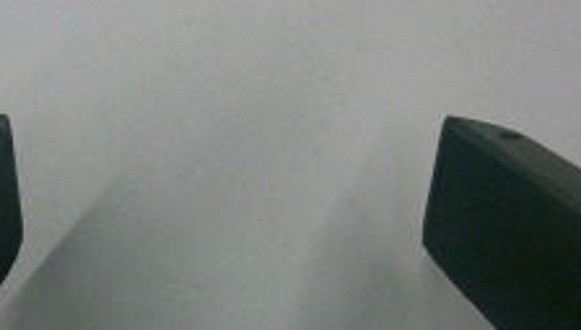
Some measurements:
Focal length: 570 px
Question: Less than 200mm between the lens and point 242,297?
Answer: Yes

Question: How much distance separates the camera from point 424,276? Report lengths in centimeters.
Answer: About 11.3cm

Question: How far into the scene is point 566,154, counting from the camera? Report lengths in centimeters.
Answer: About 13.2cm

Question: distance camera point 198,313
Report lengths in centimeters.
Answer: About 10.2cm

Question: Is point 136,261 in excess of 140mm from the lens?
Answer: No

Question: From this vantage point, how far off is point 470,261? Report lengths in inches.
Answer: About 3.8in

